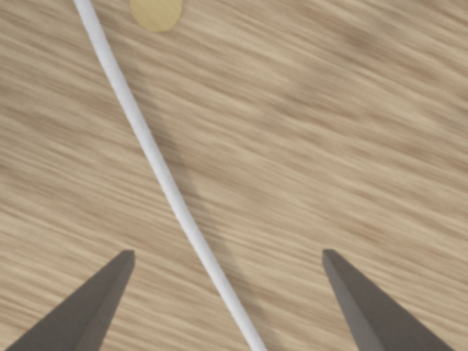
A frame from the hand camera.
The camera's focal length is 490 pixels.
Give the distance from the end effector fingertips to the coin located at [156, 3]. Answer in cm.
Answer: 10.0 centimetres in a straight line.
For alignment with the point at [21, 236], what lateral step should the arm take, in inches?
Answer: Close to 3.5 inches left.
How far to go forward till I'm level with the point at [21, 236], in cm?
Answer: About 3.8 centimetres, forward only.
